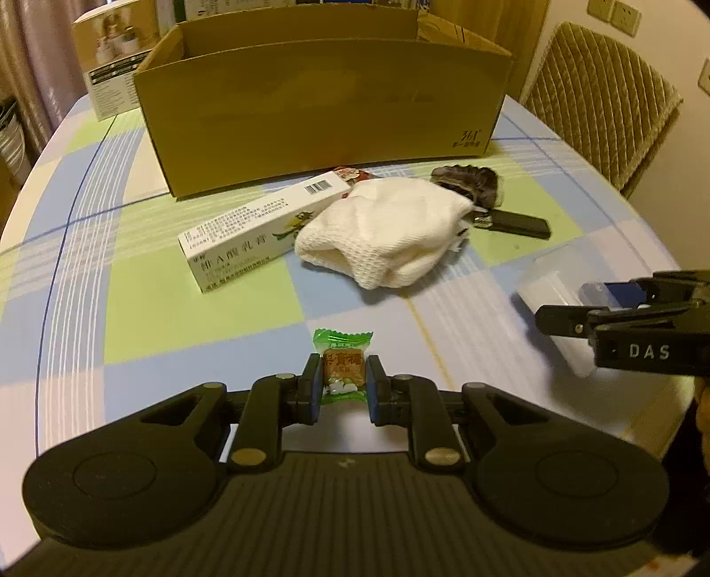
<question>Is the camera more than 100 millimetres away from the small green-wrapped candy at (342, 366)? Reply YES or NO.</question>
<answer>YES.</answer>
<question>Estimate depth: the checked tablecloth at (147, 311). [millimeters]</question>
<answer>210 millimetres.</answer>
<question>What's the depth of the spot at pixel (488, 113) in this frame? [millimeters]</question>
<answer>292 millimetres.</answer>
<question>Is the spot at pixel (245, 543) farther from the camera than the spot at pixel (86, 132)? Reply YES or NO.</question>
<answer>NO.</answer>
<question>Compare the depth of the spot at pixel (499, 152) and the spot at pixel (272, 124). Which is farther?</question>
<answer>The spot at pixel (499, 152).</answer>
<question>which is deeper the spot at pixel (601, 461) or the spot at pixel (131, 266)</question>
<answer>The spot at pixel (131, 266).</answer>
